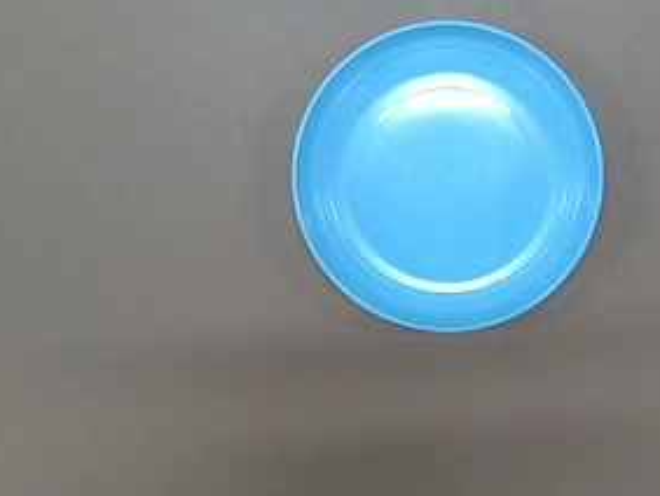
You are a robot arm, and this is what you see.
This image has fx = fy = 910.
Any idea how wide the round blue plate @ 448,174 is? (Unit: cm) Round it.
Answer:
~20 cm
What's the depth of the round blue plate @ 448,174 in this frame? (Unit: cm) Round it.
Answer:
~59 cm
